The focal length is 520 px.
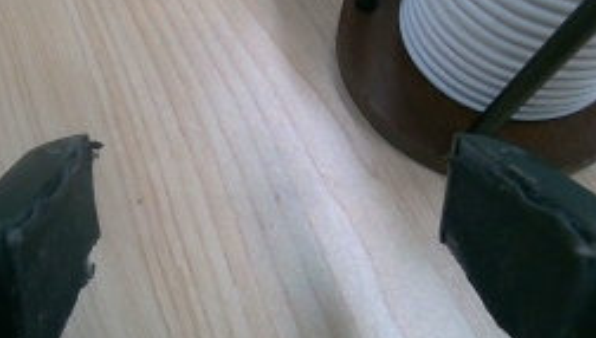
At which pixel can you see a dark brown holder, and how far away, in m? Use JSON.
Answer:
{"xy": [391, 81], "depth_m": 0.183}

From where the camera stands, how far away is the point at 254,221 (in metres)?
0.17

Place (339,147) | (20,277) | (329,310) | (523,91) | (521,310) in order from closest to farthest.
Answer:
(20,277) < (521,310) < (523,91) < (329,310) < (339,147)

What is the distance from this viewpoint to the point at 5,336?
6.5cm

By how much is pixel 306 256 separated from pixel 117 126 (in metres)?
0.08

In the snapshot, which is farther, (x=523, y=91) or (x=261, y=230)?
(x=261, y=230)

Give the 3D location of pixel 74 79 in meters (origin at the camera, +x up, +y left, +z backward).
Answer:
(0.035, 0.087, -0.188)

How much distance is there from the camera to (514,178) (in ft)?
0.28

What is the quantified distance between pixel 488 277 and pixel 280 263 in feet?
0.28

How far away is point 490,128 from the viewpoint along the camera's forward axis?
155 mm

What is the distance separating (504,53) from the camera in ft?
0.50

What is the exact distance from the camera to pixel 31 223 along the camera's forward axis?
0.07 m

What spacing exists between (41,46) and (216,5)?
7.3 centimetres

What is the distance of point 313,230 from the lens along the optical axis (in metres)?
0.17

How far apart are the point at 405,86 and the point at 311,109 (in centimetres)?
3.4

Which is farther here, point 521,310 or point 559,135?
point 559,135

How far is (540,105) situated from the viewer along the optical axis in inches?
6.62

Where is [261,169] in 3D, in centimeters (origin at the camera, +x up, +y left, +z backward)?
(0.0, 1.3, -17.9)
